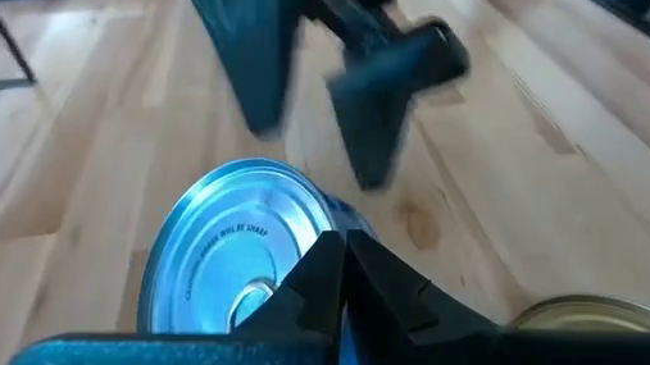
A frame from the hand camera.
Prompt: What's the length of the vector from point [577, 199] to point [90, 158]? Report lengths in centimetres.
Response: 29.7 centimetres

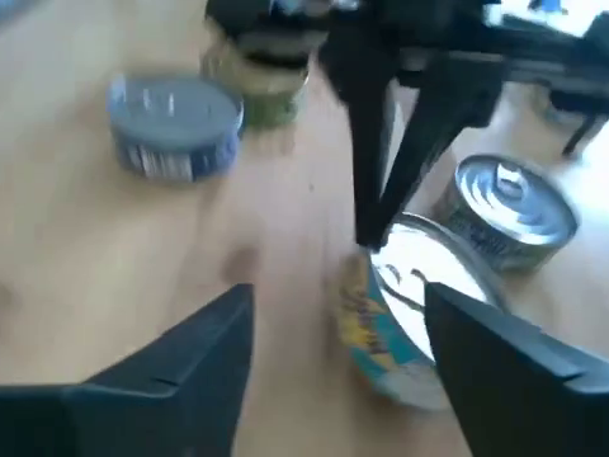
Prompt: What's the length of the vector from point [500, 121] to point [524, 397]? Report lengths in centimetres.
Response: 39.6 centimetres

